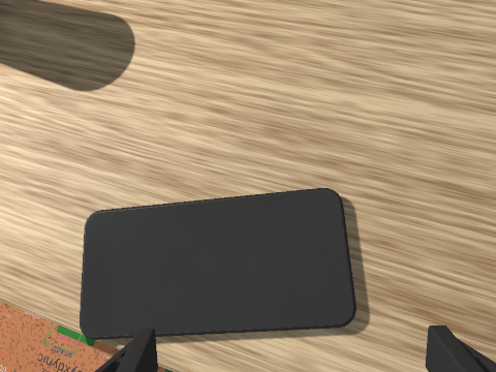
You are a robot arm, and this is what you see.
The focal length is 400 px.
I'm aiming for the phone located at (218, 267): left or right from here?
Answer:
It's left for the phone located at (218, 267).
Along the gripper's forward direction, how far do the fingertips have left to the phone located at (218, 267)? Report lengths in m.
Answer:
Around 0.089 m to go.
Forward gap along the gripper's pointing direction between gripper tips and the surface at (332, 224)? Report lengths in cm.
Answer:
The surface at (332, 224) is 9.1 cm ahead.
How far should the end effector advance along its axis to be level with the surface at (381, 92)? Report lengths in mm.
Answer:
Something like 132 mm.
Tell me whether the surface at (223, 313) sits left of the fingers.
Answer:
yes
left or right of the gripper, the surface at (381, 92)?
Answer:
The surface at (381, 92)? right.
